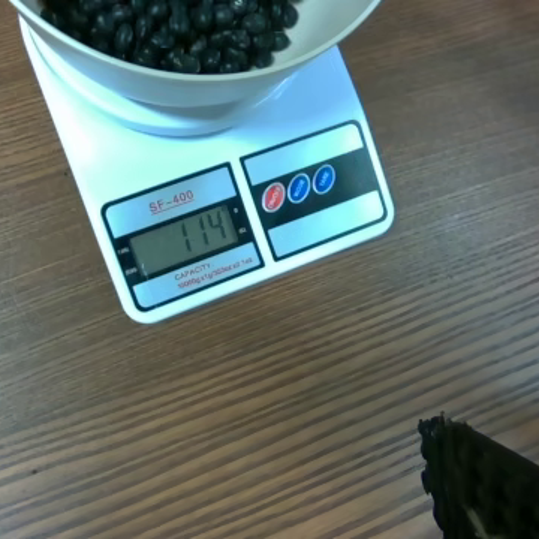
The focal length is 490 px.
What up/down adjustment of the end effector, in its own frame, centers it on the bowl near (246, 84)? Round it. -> 0.06 meters up.
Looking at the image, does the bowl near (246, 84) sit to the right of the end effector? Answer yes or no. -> Yes.
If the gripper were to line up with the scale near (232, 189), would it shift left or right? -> Right.
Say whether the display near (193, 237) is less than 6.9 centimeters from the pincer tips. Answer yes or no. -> No.
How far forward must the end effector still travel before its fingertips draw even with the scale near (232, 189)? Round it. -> Approximately 0.16 meters.
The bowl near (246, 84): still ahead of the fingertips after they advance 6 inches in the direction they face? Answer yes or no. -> No.
